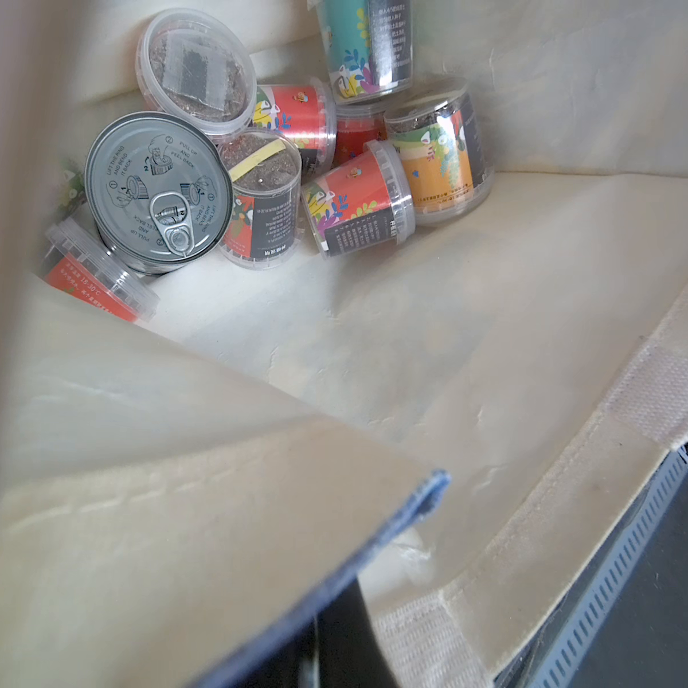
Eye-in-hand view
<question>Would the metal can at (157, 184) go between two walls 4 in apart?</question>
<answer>Yes</answer>
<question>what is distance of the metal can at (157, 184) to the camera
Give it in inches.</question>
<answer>7.9</answer>
